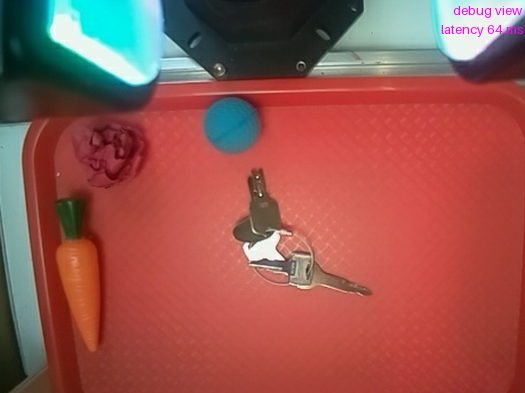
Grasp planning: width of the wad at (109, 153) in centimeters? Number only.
4.8
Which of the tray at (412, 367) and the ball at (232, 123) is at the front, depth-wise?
ball
